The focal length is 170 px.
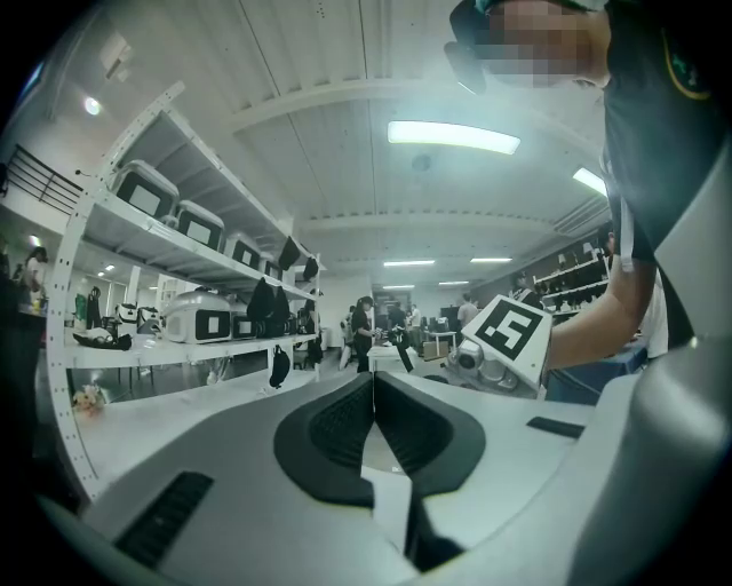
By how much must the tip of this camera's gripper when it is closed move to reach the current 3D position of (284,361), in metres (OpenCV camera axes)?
(-0.581, 0.429, 0.952)

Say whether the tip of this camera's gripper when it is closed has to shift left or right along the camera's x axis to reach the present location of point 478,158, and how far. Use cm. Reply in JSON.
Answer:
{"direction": "right", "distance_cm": 126.6}

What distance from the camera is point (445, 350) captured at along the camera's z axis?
14.427 ft

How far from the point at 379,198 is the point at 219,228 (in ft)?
7.023

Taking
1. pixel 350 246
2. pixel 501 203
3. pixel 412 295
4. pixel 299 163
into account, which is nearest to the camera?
pixel 299 163

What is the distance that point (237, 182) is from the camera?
2.321ft

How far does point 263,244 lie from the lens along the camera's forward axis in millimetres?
1428

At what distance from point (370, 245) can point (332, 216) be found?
4.077ft

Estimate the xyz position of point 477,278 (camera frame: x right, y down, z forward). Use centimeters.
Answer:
(330.2, -35.9, 471.3)

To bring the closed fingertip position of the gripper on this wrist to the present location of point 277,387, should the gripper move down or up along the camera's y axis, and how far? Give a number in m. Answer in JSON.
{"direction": "down", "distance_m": 0.632}

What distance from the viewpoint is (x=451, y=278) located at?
4760 mm

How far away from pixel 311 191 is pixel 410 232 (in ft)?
6.417

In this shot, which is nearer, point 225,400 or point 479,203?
point 225,400

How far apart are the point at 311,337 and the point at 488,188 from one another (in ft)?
9.919

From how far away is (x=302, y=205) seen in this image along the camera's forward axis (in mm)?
2367

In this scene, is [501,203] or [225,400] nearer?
[225,400]

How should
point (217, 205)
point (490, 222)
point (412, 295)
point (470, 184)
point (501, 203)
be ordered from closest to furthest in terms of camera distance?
point (217, 205)
point (470, 184)
point (501, 203)
point (490, 222)
point (412, 295)

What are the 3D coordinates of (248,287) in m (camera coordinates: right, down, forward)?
(-0.948, -0.021, 1.212)

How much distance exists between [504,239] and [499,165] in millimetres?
2402

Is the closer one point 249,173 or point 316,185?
point 249,173

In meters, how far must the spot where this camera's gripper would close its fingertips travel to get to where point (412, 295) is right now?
5.074

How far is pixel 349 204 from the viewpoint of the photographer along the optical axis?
96.16 inches

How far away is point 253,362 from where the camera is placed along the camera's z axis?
3.065 meters

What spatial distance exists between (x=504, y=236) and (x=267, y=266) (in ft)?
14.447

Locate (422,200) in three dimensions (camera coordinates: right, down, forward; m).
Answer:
(0.816, -1.350, 2.363)

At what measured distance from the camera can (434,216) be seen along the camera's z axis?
8.727 feet

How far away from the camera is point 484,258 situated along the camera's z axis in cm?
390.8
